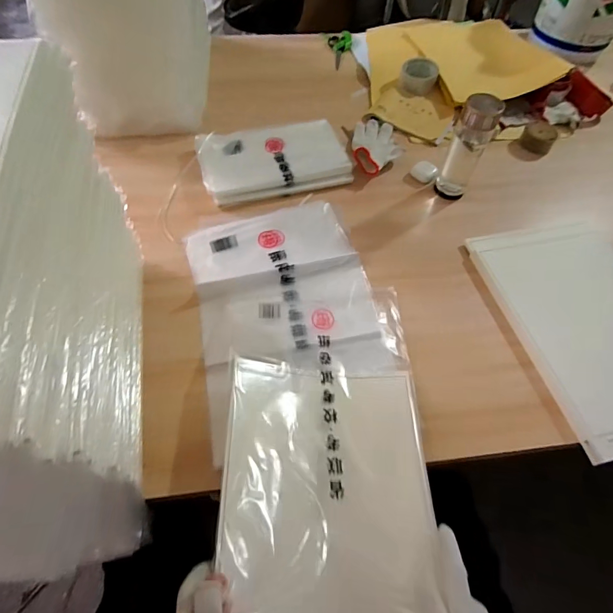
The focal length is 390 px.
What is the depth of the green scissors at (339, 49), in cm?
109.3
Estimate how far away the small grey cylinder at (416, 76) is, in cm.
96.7
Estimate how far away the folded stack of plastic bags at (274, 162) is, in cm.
81.8
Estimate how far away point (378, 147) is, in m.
0.83
